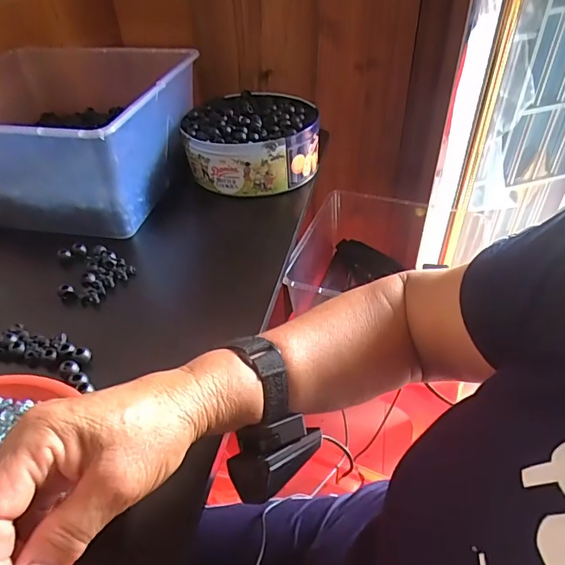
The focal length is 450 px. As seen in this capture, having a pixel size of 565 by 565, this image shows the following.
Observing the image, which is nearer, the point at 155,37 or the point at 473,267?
the point at 473,267

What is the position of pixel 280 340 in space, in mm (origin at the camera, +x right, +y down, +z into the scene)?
(-1, 40, 313)

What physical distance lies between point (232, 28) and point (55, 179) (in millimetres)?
409

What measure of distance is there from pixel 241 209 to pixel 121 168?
0.172 meters

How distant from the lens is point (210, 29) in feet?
2.365

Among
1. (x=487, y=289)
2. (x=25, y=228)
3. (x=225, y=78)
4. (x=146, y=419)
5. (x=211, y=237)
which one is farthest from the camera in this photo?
(x=225, y=78)

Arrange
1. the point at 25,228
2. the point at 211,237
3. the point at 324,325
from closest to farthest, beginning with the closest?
the point at 324,325 < the point at 25,228 < the point at 211,237

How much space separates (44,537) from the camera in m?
0.204

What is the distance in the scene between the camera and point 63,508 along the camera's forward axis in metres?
0.209

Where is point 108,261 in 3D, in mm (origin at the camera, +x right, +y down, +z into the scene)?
(-191, -23, 499)

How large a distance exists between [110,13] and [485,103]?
76.1 centimetres

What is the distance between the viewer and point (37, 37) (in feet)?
2.598

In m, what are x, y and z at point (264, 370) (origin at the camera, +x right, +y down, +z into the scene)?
(-0.012, 0.056, 0.289)

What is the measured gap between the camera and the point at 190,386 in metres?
0.260

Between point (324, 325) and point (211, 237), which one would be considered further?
point (211, 237)

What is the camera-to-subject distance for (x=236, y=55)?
0.757 meters

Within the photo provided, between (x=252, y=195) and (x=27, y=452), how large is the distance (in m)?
0.460

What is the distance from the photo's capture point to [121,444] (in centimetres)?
22.1

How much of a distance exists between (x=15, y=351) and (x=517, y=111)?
2.747 ft

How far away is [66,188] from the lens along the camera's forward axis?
502 millimetres

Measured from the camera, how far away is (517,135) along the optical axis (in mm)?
832

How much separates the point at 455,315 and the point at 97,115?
2.058 feet

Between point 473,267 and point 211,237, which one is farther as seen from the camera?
point 211,237
